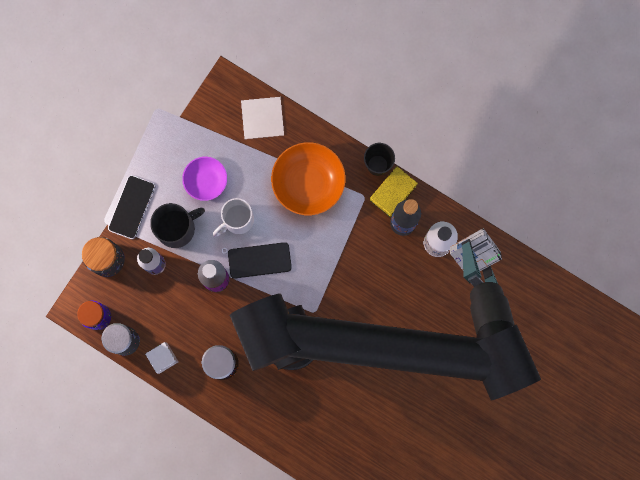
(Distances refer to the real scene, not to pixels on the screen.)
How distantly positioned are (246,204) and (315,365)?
40.0cm

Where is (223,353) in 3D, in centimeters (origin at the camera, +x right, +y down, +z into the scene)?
(-21.2, 24.9, 251.5)

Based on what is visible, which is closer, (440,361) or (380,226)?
(440,361)

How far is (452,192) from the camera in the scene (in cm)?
356.8

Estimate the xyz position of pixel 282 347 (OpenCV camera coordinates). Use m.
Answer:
(-0.066, 0.189, 2.013)

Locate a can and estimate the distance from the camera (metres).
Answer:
(120, 339), 2.507 metres

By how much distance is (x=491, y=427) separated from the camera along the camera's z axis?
8.533 feet

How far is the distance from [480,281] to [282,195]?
61.8 centimetres

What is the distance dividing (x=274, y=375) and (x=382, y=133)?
1.208m

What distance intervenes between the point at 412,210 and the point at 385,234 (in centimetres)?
23.6

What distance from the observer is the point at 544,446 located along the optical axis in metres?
2.595

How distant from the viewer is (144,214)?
2.662 m

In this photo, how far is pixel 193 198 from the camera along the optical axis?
267.2cm

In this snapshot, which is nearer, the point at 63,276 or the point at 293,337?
the point at 293,337

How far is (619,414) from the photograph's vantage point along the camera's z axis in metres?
2.605

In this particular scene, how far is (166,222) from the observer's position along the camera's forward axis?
2.660 m

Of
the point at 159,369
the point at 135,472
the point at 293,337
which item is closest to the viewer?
the point at 293,337

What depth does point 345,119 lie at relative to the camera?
3.601 meters
